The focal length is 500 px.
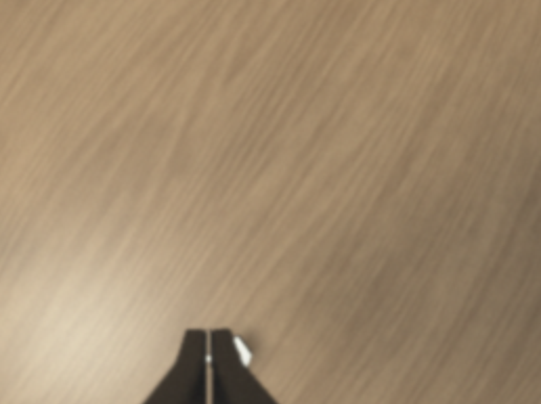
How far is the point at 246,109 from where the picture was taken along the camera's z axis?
0.724 ft

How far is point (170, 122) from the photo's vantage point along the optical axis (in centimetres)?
22.2

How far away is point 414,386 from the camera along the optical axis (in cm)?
20.6

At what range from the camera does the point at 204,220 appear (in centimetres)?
21.7

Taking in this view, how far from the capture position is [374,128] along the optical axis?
0.714 ft

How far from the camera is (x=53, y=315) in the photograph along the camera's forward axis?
21.5 cm

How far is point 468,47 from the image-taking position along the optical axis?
219 mm

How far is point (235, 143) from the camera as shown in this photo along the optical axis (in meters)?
0.22

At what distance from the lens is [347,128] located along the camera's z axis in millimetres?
218
